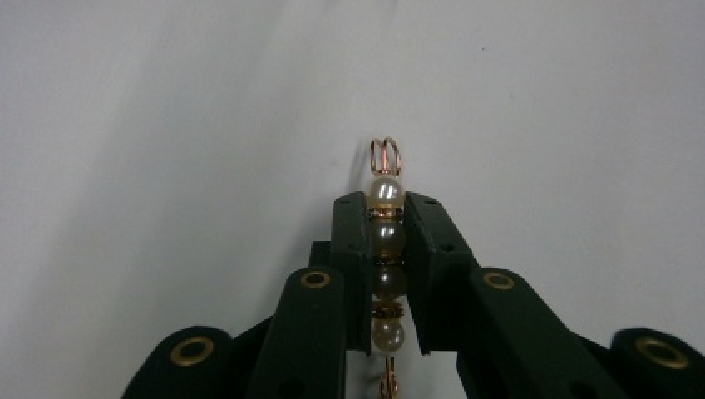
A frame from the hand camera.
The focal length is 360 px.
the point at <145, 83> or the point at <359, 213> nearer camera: The point at <359, 213>
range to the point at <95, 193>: 117 millimeters
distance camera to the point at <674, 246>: 123 millimeters
